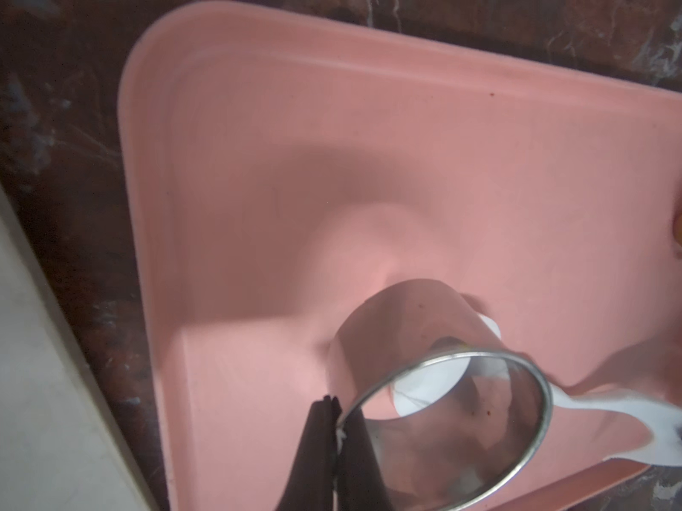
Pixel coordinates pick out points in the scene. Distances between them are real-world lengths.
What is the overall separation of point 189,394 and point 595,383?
274mm

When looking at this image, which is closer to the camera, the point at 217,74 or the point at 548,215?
the point at 217,74

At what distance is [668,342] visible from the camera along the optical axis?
240 mm

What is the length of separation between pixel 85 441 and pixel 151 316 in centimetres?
5.9

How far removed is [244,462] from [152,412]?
47mm

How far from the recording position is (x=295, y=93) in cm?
10.5

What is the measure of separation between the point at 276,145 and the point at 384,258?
0.214ft

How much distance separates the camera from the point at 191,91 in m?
0.09

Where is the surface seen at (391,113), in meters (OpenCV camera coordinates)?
(0.021, -0.055, 0.119)

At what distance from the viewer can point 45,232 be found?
9.2cm

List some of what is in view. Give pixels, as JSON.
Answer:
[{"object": "clear cup", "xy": [416, 336]}]

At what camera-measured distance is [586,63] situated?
0.15 metres

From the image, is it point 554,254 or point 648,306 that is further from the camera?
point 648,306

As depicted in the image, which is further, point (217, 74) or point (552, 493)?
point (552, 493)

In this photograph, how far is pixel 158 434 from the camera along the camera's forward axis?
12.0 cm

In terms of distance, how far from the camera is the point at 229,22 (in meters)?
0.09

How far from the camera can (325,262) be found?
0.408 ft

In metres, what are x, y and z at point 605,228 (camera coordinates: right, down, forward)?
(0.164, -0.016, 0.181)
